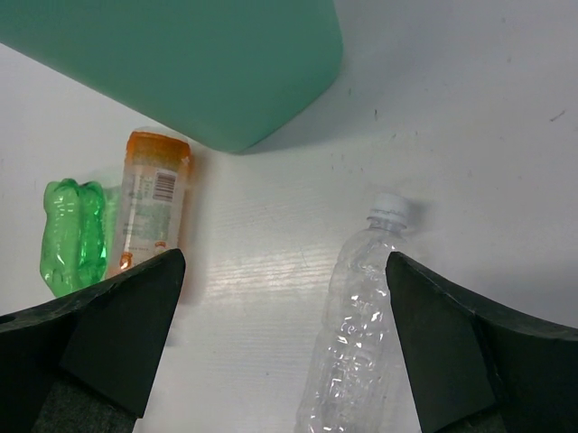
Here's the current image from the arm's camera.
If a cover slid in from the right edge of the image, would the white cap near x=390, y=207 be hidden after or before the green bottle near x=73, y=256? before
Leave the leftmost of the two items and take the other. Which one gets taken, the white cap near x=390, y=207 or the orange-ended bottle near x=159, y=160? the white cap
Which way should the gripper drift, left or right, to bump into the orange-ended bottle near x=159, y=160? left
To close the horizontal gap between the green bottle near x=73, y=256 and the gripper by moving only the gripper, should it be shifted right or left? left
